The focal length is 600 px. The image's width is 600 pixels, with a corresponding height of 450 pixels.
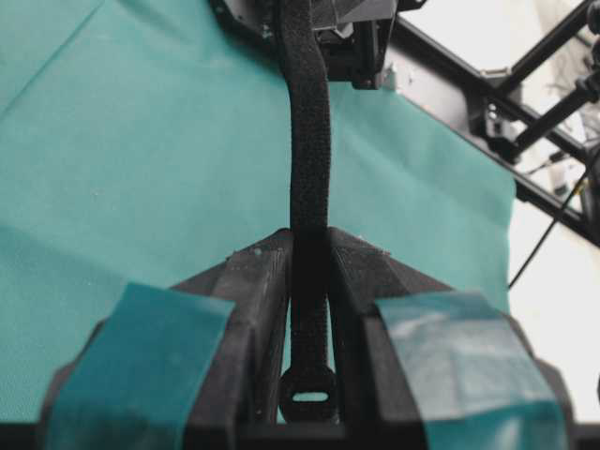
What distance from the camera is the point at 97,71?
0.511 metres

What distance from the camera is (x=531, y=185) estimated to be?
0.820 metres

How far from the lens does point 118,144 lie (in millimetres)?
479

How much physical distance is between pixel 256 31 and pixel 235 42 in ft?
0.084

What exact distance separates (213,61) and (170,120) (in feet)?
0.366

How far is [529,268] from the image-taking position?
0.714m

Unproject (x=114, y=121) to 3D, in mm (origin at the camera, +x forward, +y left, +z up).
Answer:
(491, 144, 82)

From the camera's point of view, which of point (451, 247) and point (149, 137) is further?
point (451, 247)

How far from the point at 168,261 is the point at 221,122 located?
0.174 meters

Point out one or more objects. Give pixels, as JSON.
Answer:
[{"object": "strip", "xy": [307, 141]}]

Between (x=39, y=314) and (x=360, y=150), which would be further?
(x=360, y=150)

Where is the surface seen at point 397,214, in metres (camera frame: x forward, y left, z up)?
(0.618, -0.111, 0.007)

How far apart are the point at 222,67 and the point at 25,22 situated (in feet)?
0.619

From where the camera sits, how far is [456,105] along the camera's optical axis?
2.923 ft

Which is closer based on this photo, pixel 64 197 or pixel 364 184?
pixel 64 197

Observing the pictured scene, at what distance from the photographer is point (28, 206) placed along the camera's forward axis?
0.405 meters

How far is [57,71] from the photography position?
1.597 ft

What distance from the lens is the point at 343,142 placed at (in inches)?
25.21
